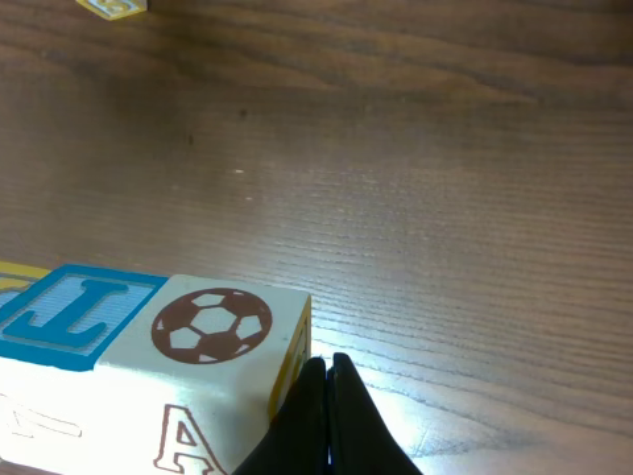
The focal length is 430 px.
> What's the depth to the soccer-ball block at (210, 326)?
A) 3.5 inches
B) 1.9 inches
C) 1.0 inches
D) 0.5 inches
A
> Given the spot at (100, 139) and the spot at (576, 36), return the one farther from the camera.
A) the spot at (100, 139)
B) the spot at (576, 36)
A
> What's the depth to the spot at (307, 426)?
A) 3.9 inches
B) 2.6 inches
C) 1.8 inches
D) 5.7 inches
B
> i need the depth for the spot at (512, 372)
A) 17.9 inches
B) 35.1 inches
C) 9.1 inches
C
> How far is the spot at (598, 364) from me, looking through this camera?
A) 8.7 inches
B) 16.0 inches
A
